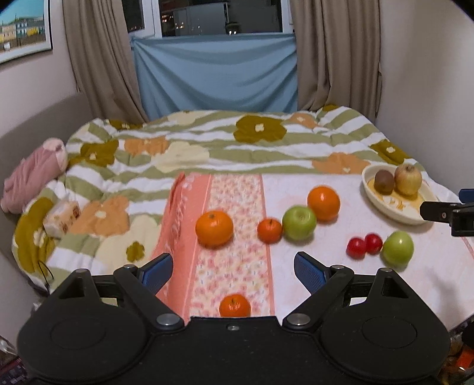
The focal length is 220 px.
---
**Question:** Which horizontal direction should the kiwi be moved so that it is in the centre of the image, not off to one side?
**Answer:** left

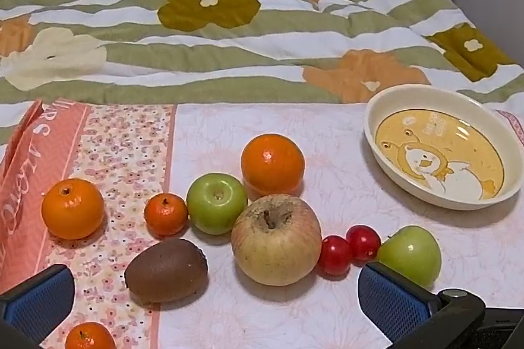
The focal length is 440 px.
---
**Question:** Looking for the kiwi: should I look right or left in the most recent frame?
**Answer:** left

